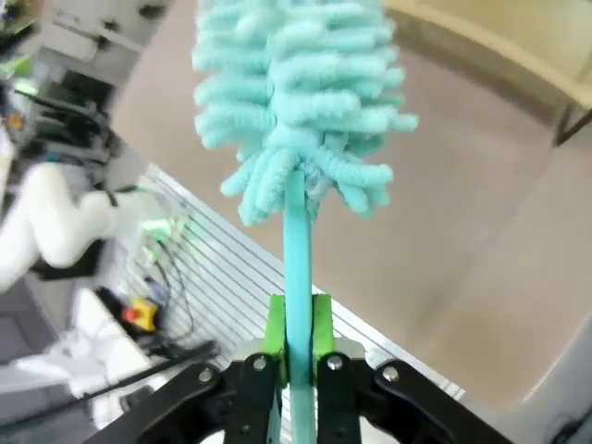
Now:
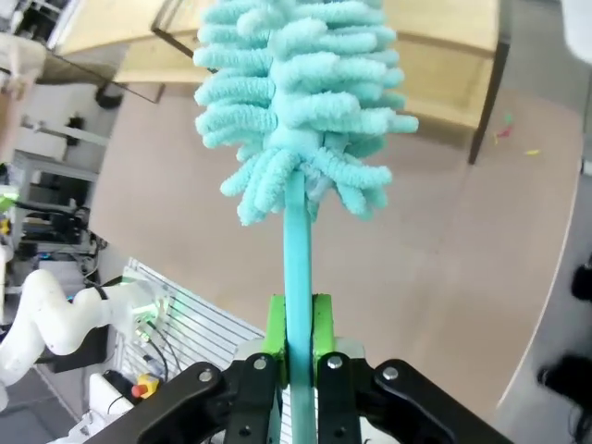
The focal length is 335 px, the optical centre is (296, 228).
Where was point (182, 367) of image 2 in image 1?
[187, 297]
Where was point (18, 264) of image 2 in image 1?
[24, 162]
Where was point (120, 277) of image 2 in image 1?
[134, 187]
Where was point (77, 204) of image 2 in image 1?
[97, 108]
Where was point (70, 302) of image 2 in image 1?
[75, 206]
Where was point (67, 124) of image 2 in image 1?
[103, 26]
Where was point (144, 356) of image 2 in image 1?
[145, 278]
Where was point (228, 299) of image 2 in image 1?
[261, 230]
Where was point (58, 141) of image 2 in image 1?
[89, 43]
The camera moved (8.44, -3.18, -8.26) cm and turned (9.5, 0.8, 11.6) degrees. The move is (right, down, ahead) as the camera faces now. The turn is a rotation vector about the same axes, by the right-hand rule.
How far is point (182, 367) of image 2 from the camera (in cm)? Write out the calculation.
Match in image 1: (187, 297)
Lens distortion: too large to triangulate
Estimated depth ~ 93.1 cm
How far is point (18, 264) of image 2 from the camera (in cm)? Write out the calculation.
Match in image 1: (24, 162)
Lens distortion: too large to triangulate
Estimated depth ~ 185.0 cm
